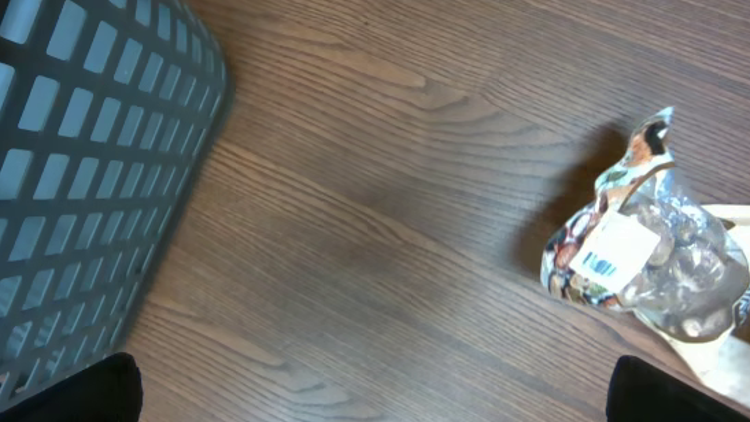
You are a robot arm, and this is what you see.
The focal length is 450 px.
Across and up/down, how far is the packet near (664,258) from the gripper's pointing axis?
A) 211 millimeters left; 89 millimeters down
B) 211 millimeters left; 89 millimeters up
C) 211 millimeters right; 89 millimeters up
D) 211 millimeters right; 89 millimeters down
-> D
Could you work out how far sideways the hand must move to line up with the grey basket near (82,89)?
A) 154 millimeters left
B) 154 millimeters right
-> A
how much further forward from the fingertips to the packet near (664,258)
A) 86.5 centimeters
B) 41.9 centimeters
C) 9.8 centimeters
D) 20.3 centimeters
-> D
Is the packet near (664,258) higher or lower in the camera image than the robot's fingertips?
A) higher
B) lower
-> A
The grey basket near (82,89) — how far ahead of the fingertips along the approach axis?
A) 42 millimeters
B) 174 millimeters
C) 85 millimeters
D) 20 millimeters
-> B
